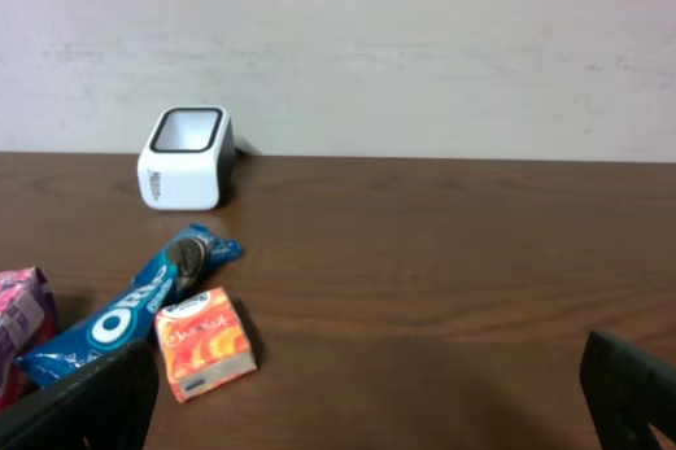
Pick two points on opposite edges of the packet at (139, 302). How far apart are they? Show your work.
Actual span: about 17.3 cm
Edge pixels: (37, 382), (221, 239)
Apparent span = sqrt((221 - 37)^2 + (382 - 239)^2) = 233 px
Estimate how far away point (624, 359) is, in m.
0.081
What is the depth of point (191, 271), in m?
0.345
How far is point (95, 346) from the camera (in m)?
0.266
